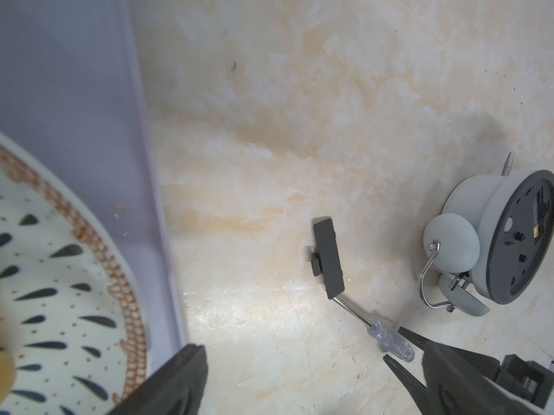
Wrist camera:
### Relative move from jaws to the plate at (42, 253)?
left 4 inches, up 1 inch, forward 1 inch

